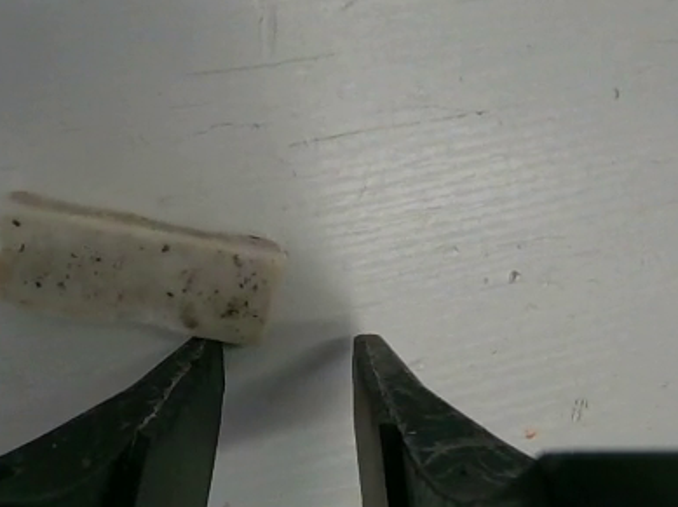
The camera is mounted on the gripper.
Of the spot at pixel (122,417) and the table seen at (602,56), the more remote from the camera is the table seen at (602,56).
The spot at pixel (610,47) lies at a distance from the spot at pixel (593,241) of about 44mm.
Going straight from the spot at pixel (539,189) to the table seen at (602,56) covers 31mm.
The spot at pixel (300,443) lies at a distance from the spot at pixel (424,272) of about 51mm.
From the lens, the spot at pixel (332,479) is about 169mm away.
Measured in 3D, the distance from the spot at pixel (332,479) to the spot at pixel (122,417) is 87mm.
